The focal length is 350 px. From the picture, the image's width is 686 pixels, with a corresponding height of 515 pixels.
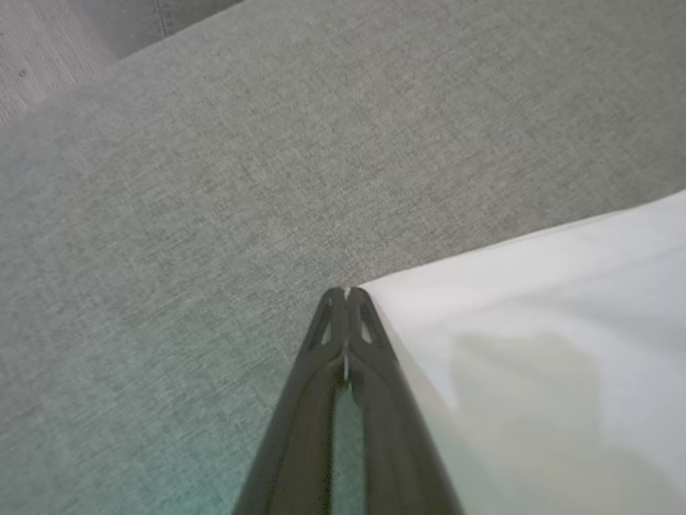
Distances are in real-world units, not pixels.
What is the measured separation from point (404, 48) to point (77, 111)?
10.8 cm

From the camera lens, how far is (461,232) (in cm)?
10.6

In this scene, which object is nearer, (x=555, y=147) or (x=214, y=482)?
(x=214, y=482)

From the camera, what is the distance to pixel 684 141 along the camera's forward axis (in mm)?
115

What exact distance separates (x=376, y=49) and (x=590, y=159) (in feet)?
0.26

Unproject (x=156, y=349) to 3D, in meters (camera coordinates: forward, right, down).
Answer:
(0.094, -0.051, 0.025)

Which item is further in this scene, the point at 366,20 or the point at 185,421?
the point at 366,20

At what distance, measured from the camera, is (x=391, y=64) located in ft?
0.38

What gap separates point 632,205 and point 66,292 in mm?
173

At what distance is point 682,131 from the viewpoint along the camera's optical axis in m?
0.12

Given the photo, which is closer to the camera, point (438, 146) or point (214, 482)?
point (214, 482)

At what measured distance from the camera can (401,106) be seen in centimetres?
11.3

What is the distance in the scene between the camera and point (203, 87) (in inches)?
4.42

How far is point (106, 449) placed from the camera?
88 mm

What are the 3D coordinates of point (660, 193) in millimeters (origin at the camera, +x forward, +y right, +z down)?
(110, 104, -21)

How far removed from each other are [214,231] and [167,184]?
0.068 feet

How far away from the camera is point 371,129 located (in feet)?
0.36

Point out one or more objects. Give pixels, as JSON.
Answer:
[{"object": "white sleeve", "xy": [567, 322]}]
